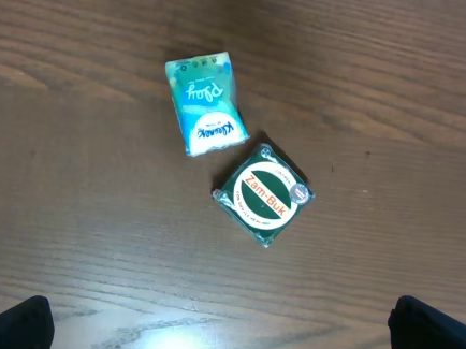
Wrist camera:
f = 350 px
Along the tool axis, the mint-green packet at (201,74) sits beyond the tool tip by 217 millimetres.
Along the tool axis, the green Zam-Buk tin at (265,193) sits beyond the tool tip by 190 millimetres.
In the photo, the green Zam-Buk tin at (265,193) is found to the right of the gripper.
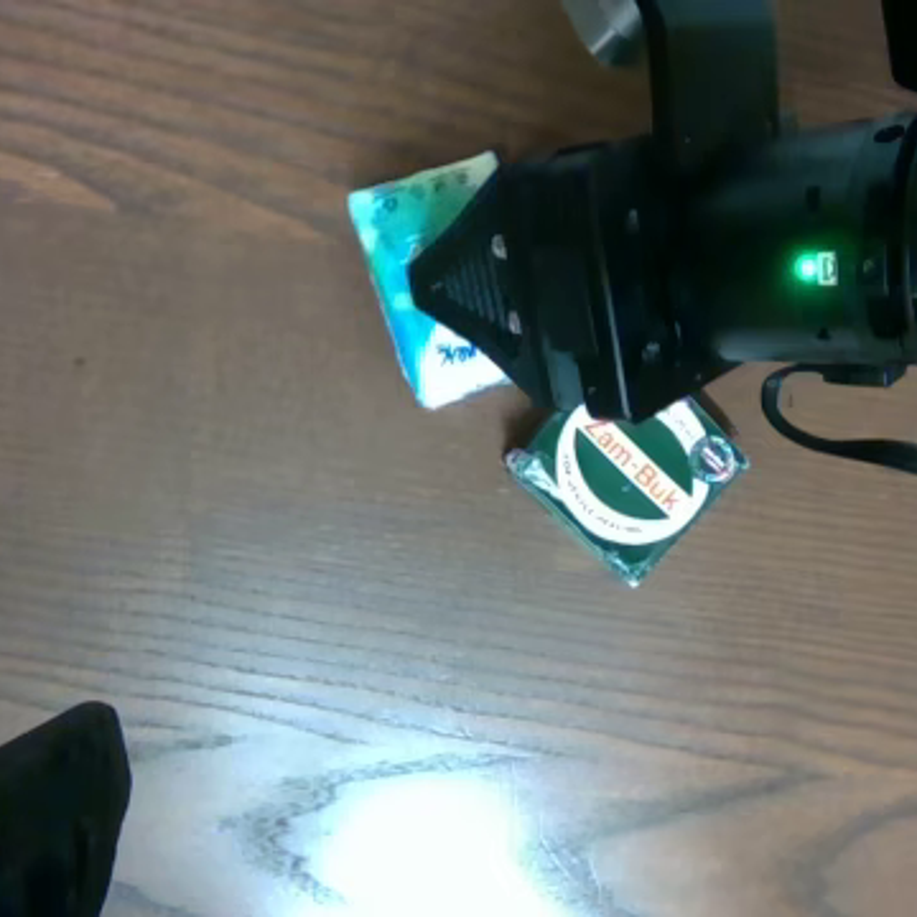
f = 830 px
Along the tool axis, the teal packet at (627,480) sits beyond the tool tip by 187 millimetres.
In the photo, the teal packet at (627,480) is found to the right of the gripper.
